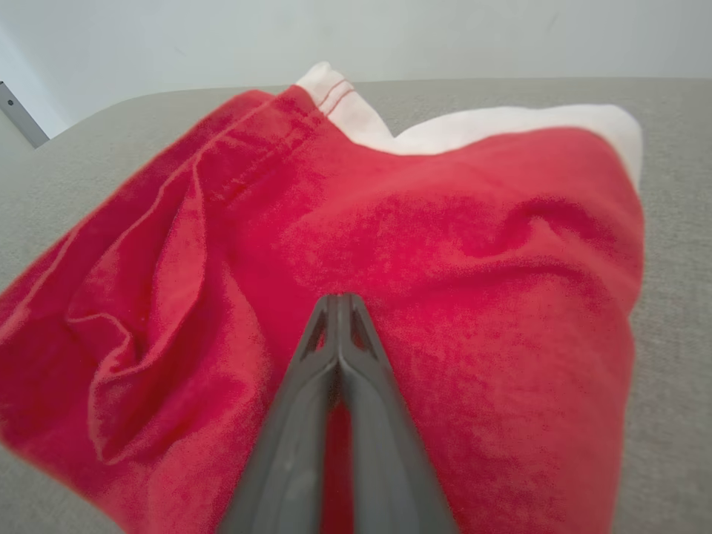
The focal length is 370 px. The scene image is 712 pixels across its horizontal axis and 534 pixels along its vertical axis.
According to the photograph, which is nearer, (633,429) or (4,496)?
(633,429)

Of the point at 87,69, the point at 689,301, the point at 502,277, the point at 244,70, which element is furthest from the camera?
the point at 87,69

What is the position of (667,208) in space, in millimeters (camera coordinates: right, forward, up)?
(130, 152, 25)

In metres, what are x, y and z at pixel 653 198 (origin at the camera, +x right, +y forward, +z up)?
(0.129, 0.157, 0.030)

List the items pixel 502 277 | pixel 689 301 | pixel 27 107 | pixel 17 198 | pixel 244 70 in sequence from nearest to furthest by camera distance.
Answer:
pixel 502 277 < pixel 689 301 < pixel 17 198 < pixel 244 70 < pixel 27 107

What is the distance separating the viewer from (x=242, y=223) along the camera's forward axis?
14.9cm

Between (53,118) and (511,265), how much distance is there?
1176 millimetres

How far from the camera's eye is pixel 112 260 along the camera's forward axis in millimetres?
134

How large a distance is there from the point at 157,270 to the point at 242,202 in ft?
0.14

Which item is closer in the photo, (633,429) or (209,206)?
(633,429)

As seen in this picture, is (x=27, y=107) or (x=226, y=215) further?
(x=27, y=107)

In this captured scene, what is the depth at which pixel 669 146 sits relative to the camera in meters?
0.18

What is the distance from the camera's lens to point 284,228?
142 mm

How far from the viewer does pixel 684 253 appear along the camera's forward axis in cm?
13.4

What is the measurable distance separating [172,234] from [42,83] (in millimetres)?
1020

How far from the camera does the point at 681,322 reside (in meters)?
0.12

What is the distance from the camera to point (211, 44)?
1.927ft

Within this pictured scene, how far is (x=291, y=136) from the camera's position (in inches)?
6.34

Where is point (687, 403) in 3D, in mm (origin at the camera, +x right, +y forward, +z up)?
(96, 99, -39)

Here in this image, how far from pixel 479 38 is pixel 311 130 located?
376 millimetres

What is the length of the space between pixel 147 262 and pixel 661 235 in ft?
0.66

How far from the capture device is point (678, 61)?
36.6 centimetres
